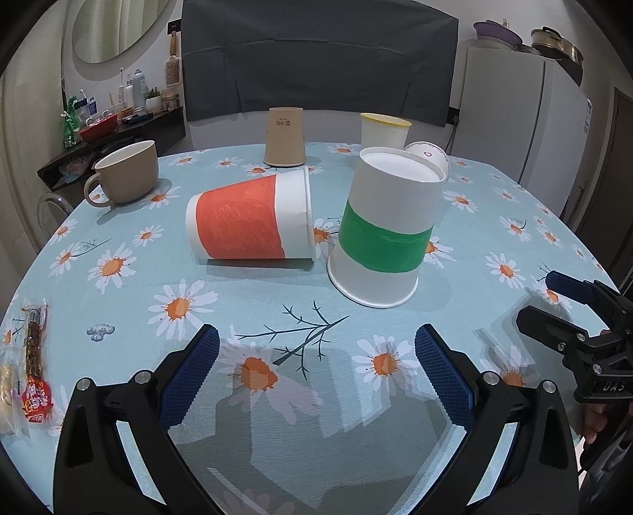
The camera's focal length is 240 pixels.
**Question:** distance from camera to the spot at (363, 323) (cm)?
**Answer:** 15.5 centimetres

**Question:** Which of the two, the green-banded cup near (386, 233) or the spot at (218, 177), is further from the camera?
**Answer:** The spot at (218, 177)

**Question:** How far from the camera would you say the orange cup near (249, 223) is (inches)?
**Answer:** 6.2 inches

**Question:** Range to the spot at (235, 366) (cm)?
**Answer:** 12.6 centimetres

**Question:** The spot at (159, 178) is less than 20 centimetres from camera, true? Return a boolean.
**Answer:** False

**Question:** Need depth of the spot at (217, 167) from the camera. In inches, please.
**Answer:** 13.7 inches

